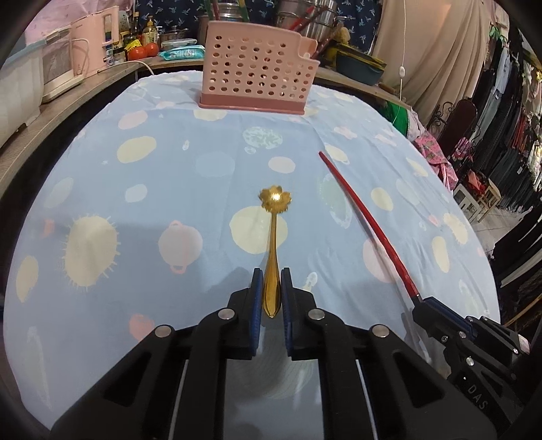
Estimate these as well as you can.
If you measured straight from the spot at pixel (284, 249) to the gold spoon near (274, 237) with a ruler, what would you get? 12mm.
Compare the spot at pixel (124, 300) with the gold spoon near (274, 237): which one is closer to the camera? The spot at pixel (124, 300).
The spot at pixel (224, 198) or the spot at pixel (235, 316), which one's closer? The spot at pixel (235, 316).
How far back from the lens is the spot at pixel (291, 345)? 66mm.
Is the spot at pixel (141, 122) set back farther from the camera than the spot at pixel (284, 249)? Yes.
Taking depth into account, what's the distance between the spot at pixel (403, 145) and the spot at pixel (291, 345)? 454mm.
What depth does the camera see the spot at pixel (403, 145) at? 362mm.
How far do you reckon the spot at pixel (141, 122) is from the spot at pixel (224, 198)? 199mm.
